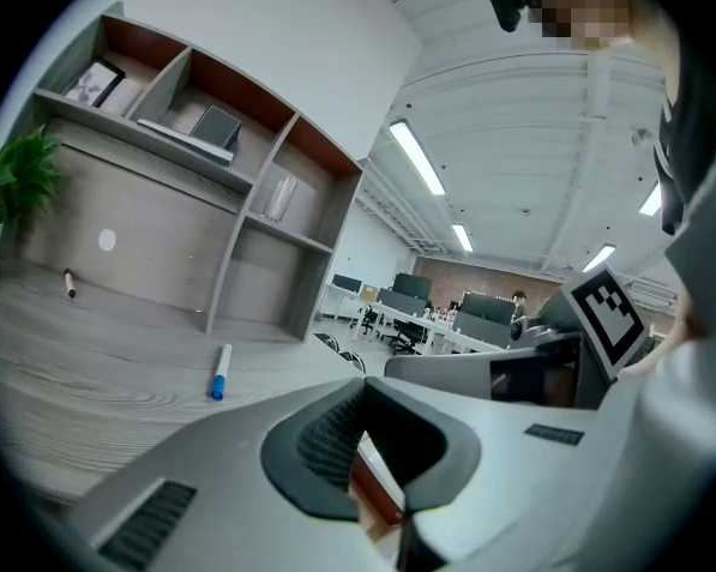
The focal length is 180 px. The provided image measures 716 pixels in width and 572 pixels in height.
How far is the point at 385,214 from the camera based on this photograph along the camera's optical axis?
4.000 m

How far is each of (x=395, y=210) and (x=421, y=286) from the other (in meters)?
2.156

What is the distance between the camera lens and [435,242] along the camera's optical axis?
14.747 ft

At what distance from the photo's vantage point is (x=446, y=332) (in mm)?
2016

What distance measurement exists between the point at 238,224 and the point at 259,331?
0.283 m

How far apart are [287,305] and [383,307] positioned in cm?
218.5

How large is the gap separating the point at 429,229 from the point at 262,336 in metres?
4.433

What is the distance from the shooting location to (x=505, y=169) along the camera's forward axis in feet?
5.380

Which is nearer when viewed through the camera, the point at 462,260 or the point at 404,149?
the point at 404,149

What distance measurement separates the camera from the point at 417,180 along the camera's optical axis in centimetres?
258.7

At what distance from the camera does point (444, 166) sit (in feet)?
6.883

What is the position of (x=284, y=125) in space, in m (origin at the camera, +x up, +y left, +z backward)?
(0.407, 0.190, -0.350)

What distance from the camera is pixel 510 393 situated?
0.249ft

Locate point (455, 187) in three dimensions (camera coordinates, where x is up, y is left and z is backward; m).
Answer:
(1.572, -1.542, -2.448)

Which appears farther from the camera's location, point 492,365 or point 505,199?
point 505,199

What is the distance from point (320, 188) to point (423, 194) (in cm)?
298.7

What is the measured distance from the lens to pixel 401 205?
3364 millimetres

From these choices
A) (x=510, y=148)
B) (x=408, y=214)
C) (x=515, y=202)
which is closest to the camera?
(x=510, y=148)

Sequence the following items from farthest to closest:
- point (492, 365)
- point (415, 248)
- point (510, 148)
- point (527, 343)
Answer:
point (415, 248)
point (510, 148)
point (527, 343)
point (492, 365)

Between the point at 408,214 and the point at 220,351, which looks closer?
the point at 220,351

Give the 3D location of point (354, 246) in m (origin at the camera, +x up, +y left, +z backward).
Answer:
(0.899, 0.085, -4.032)

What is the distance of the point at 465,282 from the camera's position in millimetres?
4423

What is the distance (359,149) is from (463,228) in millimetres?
3035
